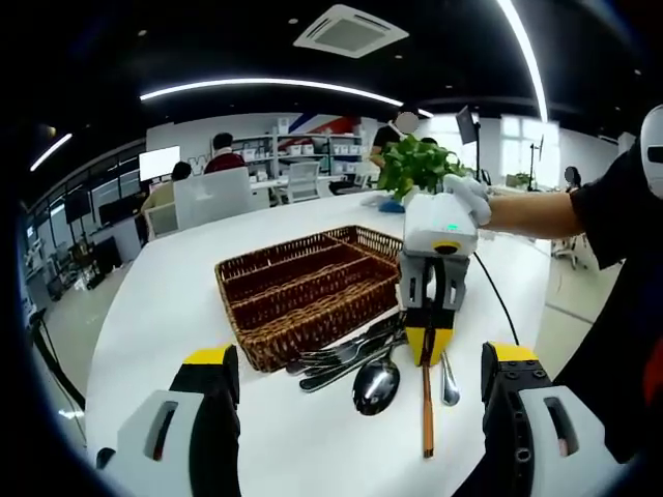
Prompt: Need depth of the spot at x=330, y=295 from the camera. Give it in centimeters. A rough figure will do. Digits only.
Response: 35

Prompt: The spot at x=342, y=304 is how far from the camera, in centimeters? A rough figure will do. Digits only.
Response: 26

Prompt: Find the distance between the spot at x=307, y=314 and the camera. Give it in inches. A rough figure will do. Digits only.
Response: 12

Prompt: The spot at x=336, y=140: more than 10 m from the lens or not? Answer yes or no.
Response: no

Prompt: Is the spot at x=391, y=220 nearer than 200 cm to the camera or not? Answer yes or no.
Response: yes

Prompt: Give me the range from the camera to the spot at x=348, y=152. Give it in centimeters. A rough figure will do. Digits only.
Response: 479

